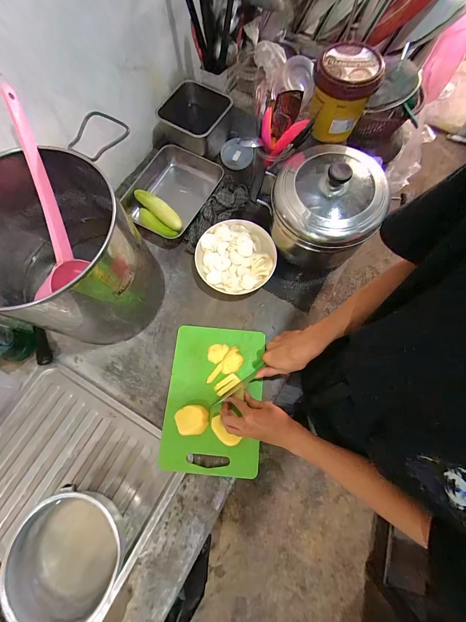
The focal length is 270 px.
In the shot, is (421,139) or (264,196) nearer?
(264,196)

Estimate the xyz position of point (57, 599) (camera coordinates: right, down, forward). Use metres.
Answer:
(-0.295, 0.486, 0.452)

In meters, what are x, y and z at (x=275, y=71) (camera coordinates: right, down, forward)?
(0.098, -0.560, 0.626)

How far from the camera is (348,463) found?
0.420m

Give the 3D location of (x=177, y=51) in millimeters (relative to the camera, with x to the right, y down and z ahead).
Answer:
(-129, -606, 627)

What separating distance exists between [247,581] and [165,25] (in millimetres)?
1795

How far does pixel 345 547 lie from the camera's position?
108.6 centimetres

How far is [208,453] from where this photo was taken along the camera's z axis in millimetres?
547

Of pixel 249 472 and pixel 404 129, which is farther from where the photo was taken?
pixel 404 129

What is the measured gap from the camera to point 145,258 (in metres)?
0.529

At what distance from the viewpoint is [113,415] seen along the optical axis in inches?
22.54

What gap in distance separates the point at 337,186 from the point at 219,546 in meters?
1.395

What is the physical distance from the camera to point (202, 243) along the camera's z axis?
2.089ft

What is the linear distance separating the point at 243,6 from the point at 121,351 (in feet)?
2.492

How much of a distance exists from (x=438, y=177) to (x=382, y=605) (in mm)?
2041

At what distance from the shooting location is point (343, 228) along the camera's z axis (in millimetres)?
498

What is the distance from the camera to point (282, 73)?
0.579 meters

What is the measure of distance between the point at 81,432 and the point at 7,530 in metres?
0.199

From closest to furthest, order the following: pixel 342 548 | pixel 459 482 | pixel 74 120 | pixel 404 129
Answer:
1. pixel 459 482
2. pixel 74 120
3. pixel 404 129
4. pixel 342 548

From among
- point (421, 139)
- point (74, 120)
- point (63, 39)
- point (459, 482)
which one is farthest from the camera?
point (421, 139)

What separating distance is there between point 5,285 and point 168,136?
505 mm

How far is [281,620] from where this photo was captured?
40.90 inches

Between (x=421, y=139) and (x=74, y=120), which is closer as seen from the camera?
(x=74, y=120)
